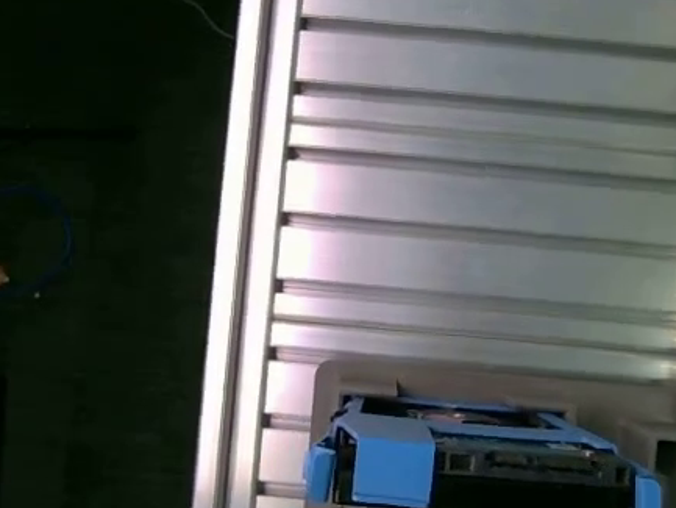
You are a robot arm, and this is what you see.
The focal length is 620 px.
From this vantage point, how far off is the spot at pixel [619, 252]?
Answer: About 35.4 cm
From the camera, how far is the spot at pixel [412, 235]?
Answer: About 36.5 cm
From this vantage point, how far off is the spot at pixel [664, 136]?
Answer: About 35.8 cm
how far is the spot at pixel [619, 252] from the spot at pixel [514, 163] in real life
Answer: About 8.1 cm
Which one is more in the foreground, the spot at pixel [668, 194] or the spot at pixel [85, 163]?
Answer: The spot at pixel [668, 194]
